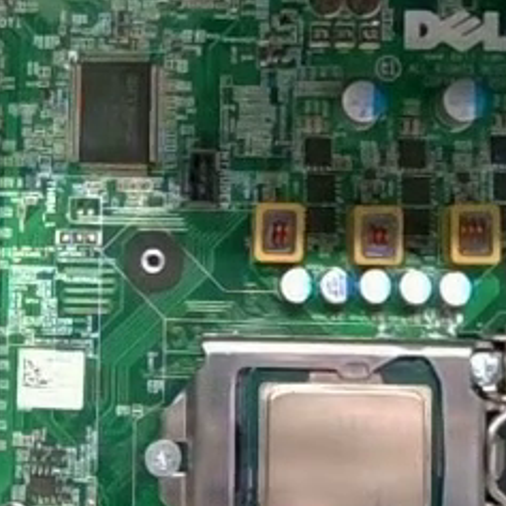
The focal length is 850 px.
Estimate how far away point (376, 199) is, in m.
0.17
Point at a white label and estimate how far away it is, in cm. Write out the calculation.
Location: (48, 370)
Endpoints: (18, 380), (84, 380)
Size in pixels = 84 - 18 = 66 px
Real size ≈ 1.3 cm
Depth = focal length · real size / size in pixels = 850 · 1.3 / 66 = 16.7 cm
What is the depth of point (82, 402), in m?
0.17
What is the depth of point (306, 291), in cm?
15.8
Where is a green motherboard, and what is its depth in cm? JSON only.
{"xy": [231, 154], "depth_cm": 16.7}
